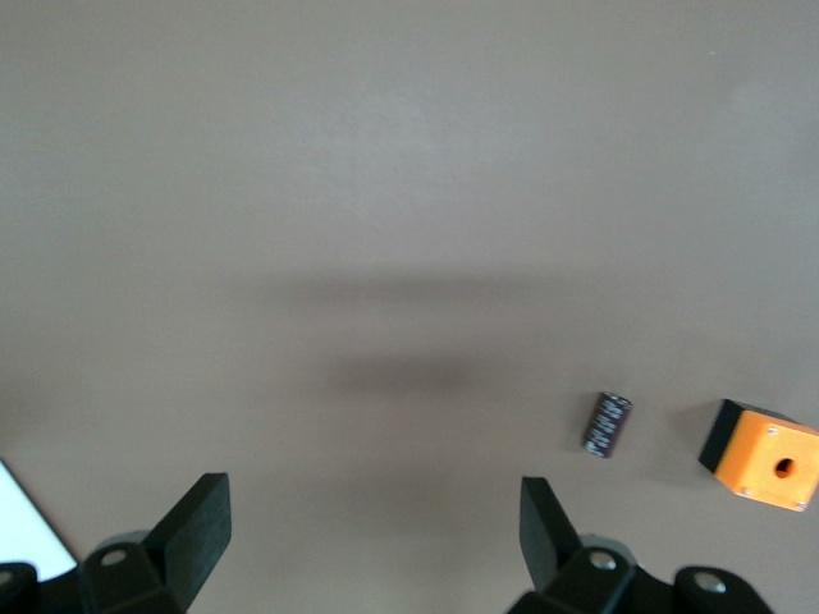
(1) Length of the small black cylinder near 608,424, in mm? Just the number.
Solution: 66
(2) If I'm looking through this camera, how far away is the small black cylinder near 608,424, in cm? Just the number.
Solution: 48.9
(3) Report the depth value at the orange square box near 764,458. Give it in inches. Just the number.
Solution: 18.3
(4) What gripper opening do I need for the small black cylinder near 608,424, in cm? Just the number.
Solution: 3.1
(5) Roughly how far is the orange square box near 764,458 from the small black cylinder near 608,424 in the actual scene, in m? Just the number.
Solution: 0.144
